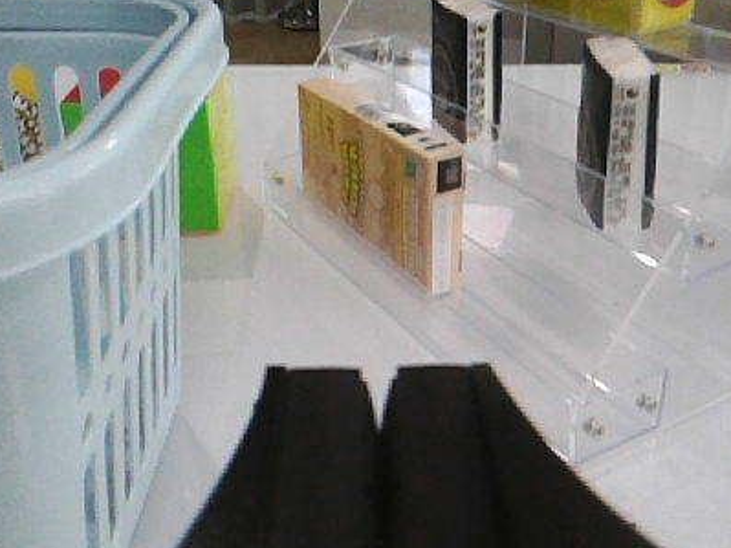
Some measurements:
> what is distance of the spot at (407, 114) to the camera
519 millimetres.
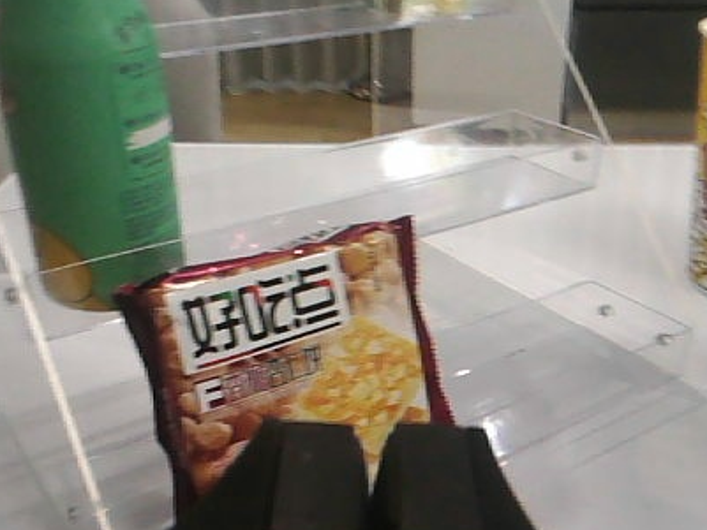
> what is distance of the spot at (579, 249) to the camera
685 millimetres.
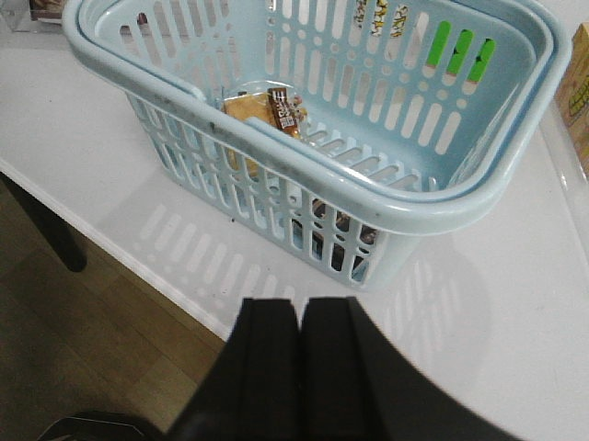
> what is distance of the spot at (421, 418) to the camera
67 millimetres.
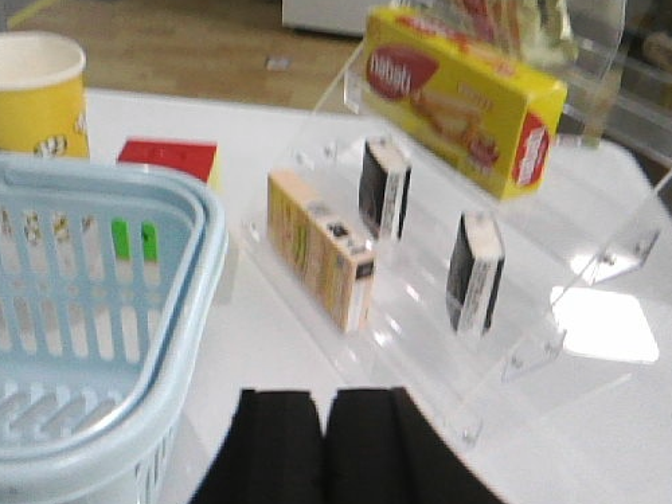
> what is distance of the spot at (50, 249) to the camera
428 millimetres.
